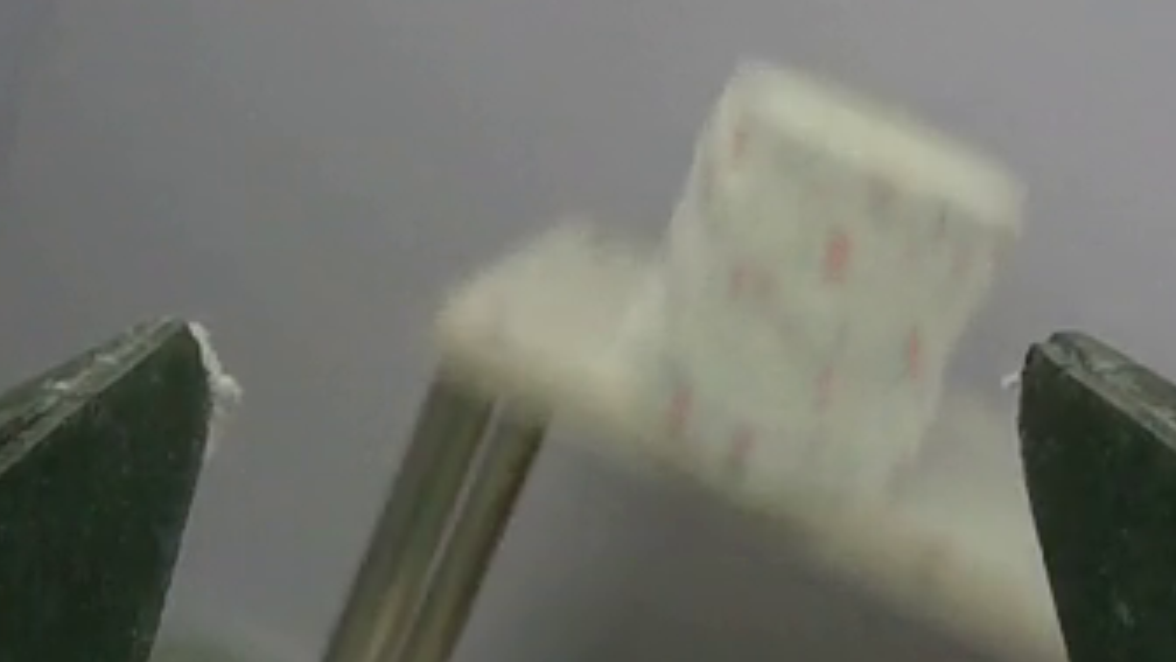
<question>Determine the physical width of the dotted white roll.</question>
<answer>10.0 centimeters.</answer>
